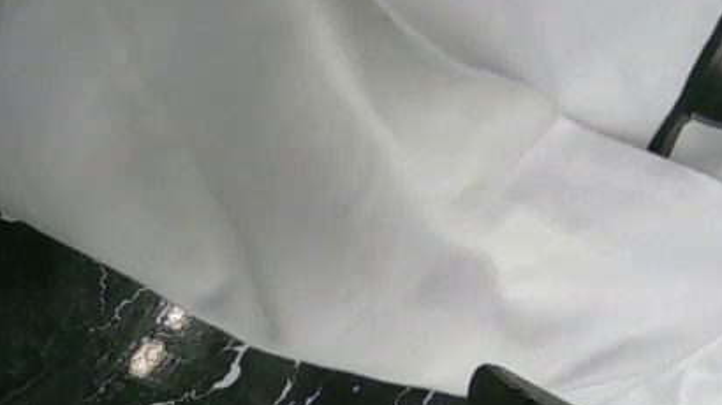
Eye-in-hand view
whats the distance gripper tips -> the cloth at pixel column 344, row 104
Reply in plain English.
About 6.7 centimeters straight-line.

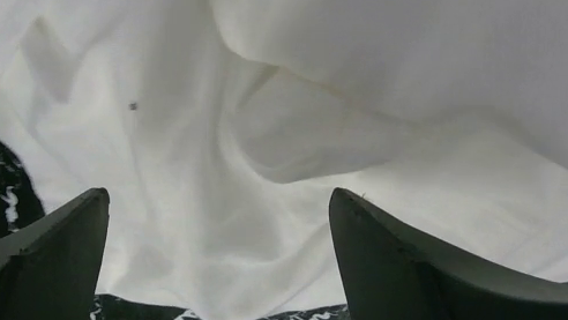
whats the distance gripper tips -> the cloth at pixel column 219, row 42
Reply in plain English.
About 5.6 centimeters straight-line.

